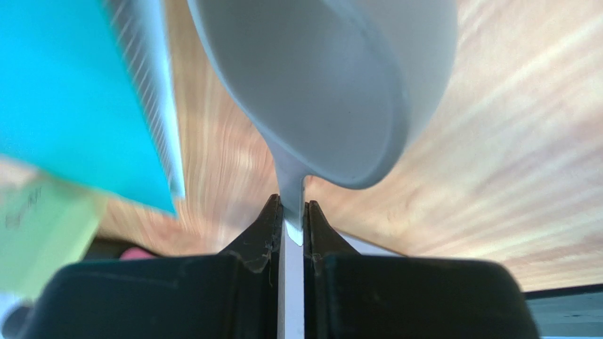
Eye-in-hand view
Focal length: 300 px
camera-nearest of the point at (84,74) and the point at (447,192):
point at (84,74)
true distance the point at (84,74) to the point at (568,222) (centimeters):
26.4
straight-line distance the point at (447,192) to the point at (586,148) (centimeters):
6.7
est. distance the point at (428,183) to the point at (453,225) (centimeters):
5.9
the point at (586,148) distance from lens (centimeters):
13.1
